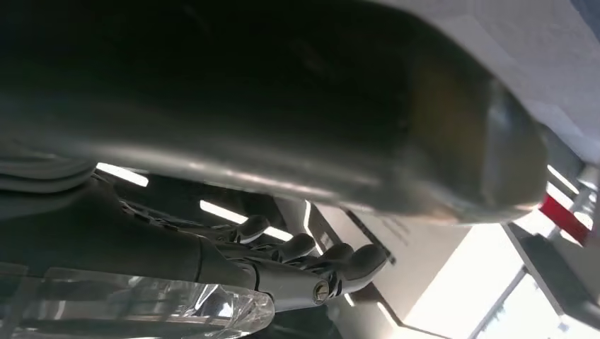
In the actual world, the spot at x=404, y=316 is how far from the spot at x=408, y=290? 0.5 feet.
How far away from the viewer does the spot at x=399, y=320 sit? 5.7 feet.
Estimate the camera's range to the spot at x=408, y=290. 5.7 feet.
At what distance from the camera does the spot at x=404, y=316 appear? 5.7 feet.
